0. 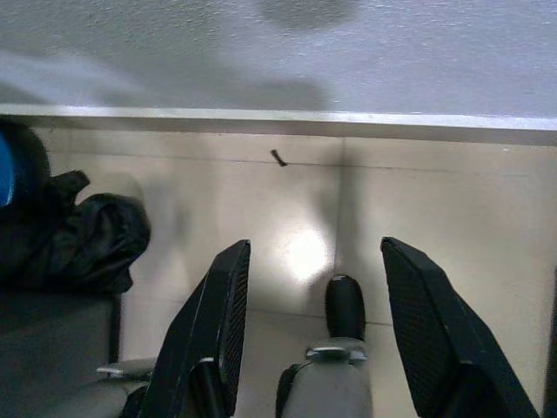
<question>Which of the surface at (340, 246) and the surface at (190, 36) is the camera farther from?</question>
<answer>The surface at (340, 246)</answer>
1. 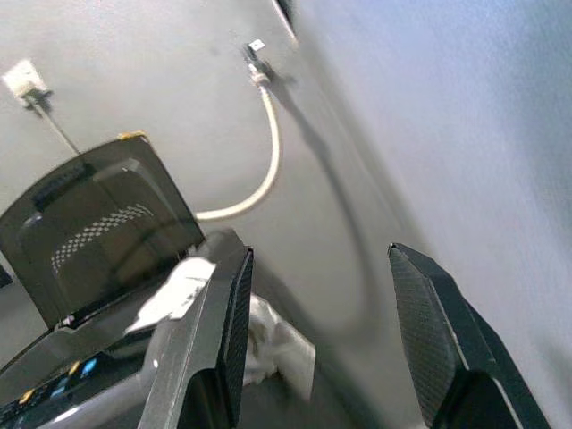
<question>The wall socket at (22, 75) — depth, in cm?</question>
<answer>98.3 centimeters</answer>
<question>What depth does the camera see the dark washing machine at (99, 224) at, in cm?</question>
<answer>80.9 centimeters</answer>
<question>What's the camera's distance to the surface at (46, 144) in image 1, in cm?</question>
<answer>100.2 centimeters</answer>
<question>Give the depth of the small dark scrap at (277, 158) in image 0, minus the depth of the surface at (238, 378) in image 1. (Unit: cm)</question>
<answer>61.1 centimeters</answer>
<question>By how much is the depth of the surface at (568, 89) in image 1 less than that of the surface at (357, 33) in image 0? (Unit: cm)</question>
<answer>18.9 centimeters</answer>
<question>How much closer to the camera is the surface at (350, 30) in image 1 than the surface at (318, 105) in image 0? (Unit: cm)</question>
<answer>14.9 centimeters</answer>
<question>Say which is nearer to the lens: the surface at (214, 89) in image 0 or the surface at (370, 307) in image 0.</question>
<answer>The surface at (214, 89) in image 0</answer>
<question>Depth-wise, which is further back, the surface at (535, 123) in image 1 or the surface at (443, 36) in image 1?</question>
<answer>The surface at (443, 36) in image 1</answer>
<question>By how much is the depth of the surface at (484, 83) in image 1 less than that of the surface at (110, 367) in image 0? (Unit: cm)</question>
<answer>22.1 centimeters</answer>
